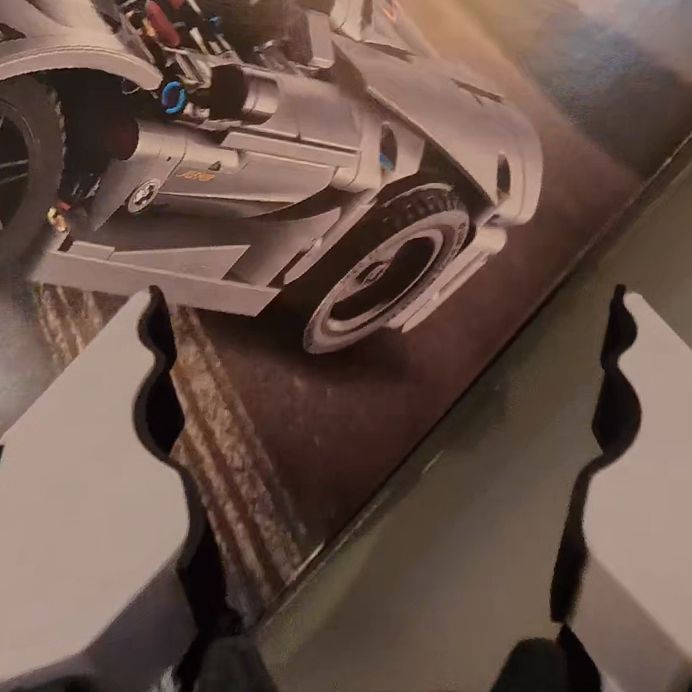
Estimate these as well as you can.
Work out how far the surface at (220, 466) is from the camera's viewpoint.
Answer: About 154 millimetres
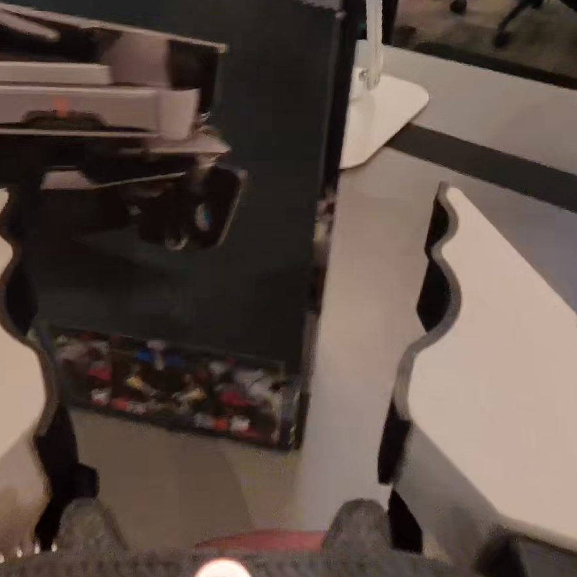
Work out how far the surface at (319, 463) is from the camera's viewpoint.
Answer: About 255 millimetres
